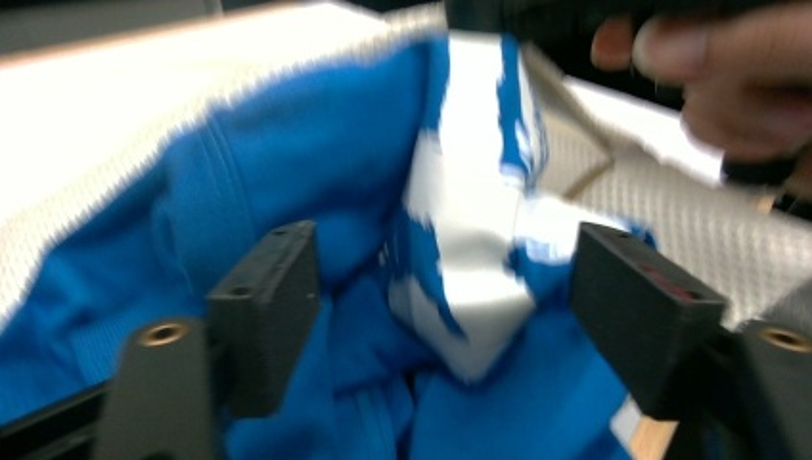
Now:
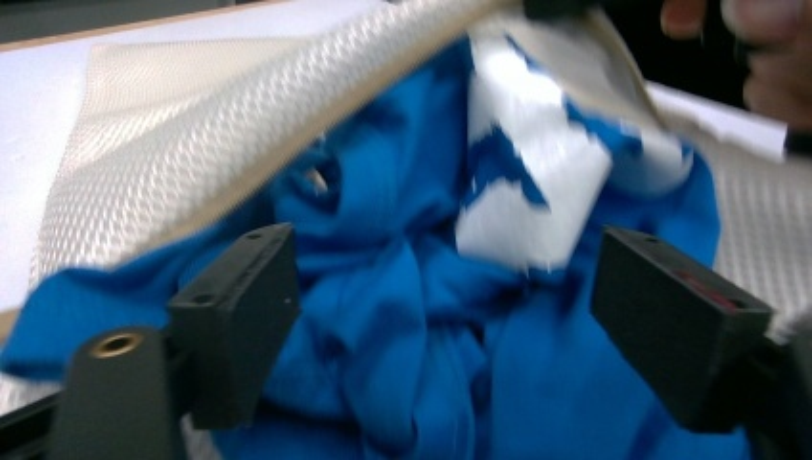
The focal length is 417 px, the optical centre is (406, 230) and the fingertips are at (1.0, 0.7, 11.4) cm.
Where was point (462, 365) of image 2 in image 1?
[390, 423]
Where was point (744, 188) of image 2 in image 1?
[678, 213]
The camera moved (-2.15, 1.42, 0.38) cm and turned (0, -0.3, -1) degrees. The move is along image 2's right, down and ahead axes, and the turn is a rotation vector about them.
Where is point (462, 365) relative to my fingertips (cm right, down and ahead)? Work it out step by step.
Same point in image 1: (390, 423)
Lens distortion: small
With the camera's turn undone = (390, 423) rotated by (0, 0.3, 1) degrees = (389, 423)
Shift in x = 389 - 462 = -73 px
Pixels from centre = 389 - 406 = -17 px
Depth = (focal length * move right - pixels from centre * move ahead) / shift = (417 * (-2.15) - (-17) * 0.38) / (-73) = (-896.55 - (-6.46)) / (-73) = -890.09 / (-73) = 12.2 cm
Right of the camera = (x - centre x) * depth / focal length = (462 - 406) * 12.2 / 417 = 1.6 cm
Down from the camera = (y - centre y) * depth / focal length = (365 - 230) * 12.2 / 417 = 3.9 cm
Offset = (right, down, depth) - fingertips = (1.6, 3.9, 12.2) - (1.0, 0.7, 11.4) = (0.6, 3.2, 0.8) cm
Would the fingertips close on that exact spot? no
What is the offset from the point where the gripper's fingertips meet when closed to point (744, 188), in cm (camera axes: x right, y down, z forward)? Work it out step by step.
Same point in image 1: (678, 213)
Lens distortion: small
With the camera's turn undone = (678, 213) rotated by (0, 0.3, 1) degrees = (681, 218)
Shift in x = 681 - 744 = -63 px
Pixels from centre = 681 - 406 = 275 px
Depth = (focal length * move right - pixels from centre * move ahead) / shift = (417 * (-2.15) - 275 * 0.38) / (-63) = (-896.55 - 104.5) / (-63) = -1001.05 / (-63) = 15.9 cm
Right of the camera = (x - centre x) * depth / focal length = (744 - 406) * 15.9 / 417 = 12.9 cm
Down from the camera = (y - centre y) * depth / focal length = (188 - 230) * 15.9 / 417 = -1.6 cm
Offset = (right, down, depth) - fingertips = (12.9, -1.6, 15.9) - (1.0, 0.7, 11.4) = (11.9, -2.3, 4.5) cm
Would the fingertips close on that exact spot? no
